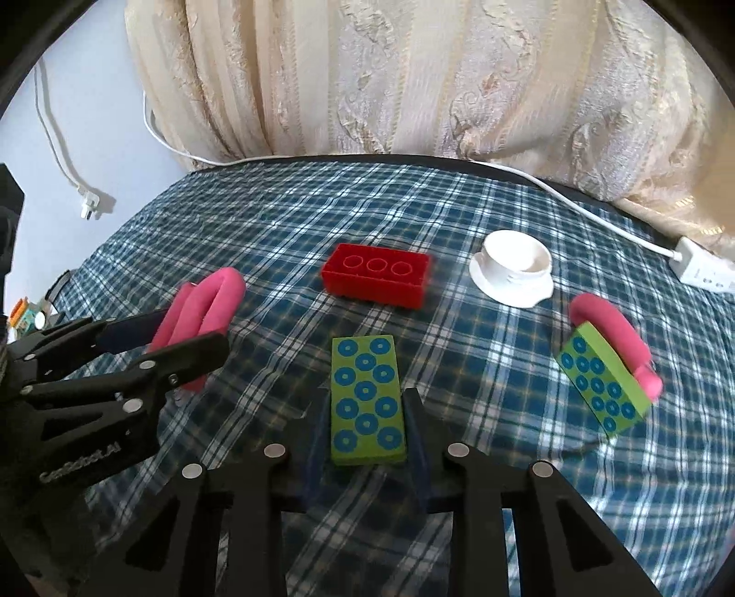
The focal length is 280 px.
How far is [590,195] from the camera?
24.8cm

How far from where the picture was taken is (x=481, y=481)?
63mm

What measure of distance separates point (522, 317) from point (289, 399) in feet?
0.49

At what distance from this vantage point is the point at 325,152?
411 millimetres

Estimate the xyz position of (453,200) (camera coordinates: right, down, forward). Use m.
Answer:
(0.086, -0.126, 0.262)

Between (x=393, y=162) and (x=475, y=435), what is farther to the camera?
(x=393, y=162)

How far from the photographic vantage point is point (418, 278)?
0.534 feet

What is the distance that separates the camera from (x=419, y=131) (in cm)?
32.0

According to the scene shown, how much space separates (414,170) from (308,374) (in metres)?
0.30

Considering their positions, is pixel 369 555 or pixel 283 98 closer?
pixel 369 555

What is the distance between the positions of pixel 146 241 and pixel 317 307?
13.66 inches

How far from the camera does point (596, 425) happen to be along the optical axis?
110mm

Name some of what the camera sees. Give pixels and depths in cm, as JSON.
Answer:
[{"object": "plaid tablecloth", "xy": [285, 221], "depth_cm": 27.0}]

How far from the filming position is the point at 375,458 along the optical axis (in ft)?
0.33

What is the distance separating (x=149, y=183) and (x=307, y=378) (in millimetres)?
648

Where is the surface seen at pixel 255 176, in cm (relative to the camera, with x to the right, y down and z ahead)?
(-18.6, -24.1, 39.2)

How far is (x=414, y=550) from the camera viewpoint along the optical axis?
89 millimetres

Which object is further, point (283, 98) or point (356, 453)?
point (283, 98)
